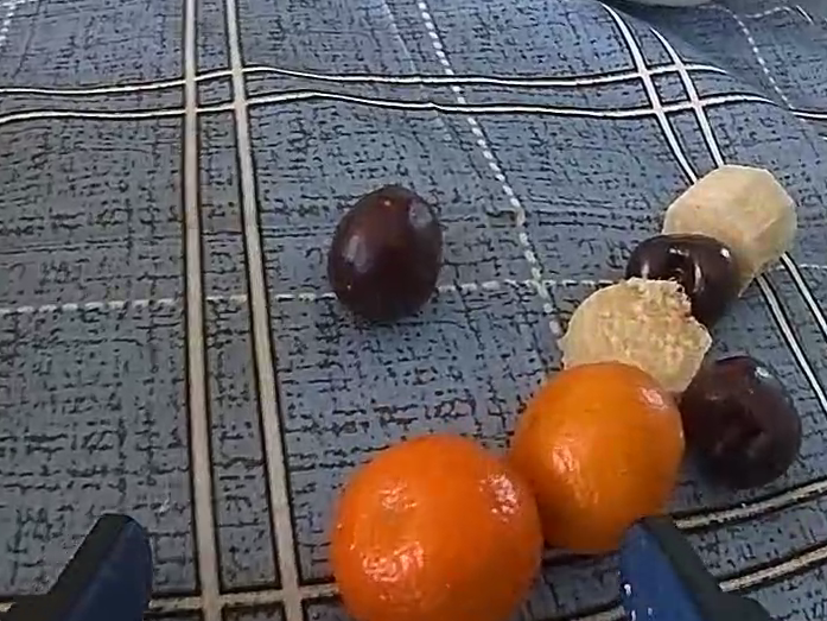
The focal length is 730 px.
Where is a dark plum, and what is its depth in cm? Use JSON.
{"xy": [387, 248], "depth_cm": 15.5}
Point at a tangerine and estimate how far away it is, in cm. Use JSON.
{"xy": [433, 526], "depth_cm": 10.6}
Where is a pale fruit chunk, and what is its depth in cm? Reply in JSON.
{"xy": [637, 323], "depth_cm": 15.4}
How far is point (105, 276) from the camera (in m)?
0.163
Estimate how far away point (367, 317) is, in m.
0.164
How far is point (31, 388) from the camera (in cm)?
14.3
